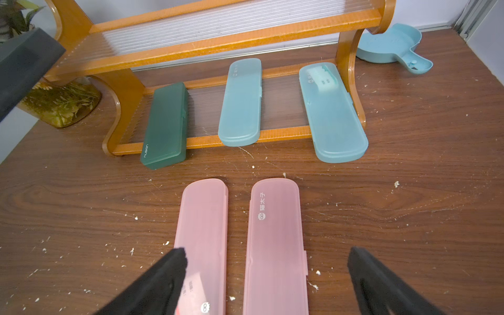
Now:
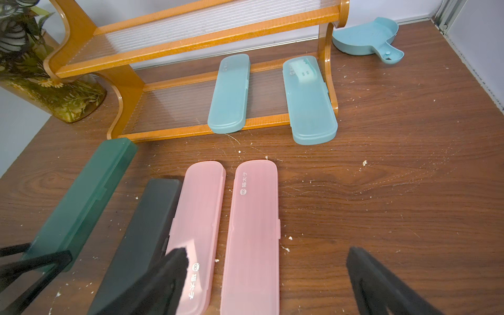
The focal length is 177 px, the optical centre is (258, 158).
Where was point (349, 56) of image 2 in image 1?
[368, 64]
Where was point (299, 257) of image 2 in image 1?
[330, 296]
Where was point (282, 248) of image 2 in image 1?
[310, 285]
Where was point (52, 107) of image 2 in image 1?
[40, 111]
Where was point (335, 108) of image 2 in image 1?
[363, 121]
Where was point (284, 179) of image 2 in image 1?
[306, 201]
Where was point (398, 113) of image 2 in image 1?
[428, 128]
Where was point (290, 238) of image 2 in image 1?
[317, 272]
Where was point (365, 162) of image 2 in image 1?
[396, 183]
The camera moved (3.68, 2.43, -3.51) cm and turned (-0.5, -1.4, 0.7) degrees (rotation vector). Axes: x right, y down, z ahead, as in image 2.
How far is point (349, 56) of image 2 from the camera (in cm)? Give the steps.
In image 1: (368, 64)
Lens distortion: small, but non-square pixels can throw off triangulation
Depth by eye ≈ 43.3 cm
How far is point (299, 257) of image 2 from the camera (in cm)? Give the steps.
In image 1: (330, 296)
Lens distortion: small, but non-square pixels can throw off triangulation
Depth by eye ≈ 24.6 cm
